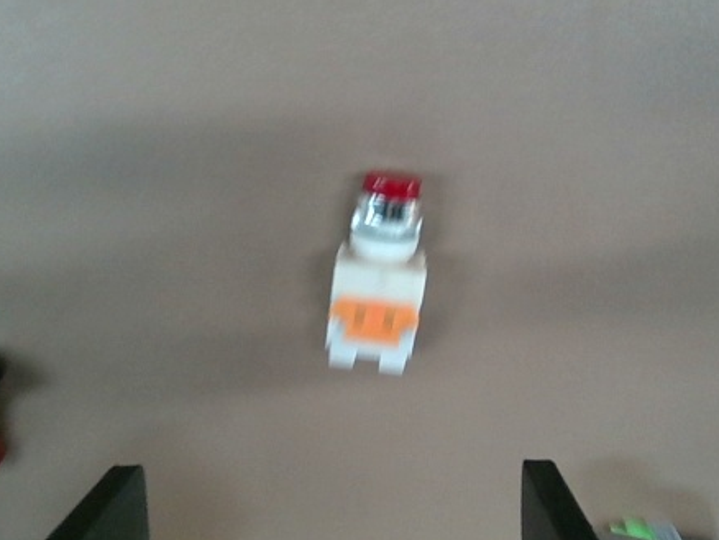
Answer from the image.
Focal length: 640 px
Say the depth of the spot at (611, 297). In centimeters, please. 28.1
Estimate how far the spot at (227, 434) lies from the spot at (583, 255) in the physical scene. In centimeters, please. 18.8
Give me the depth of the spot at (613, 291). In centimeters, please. 28.0
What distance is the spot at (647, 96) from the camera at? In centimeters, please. 25.1
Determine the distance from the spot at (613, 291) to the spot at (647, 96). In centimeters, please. 8.5
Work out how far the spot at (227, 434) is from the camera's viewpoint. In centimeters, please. 31.5
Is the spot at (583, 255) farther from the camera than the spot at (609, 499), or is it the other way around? spot at (609, 499)
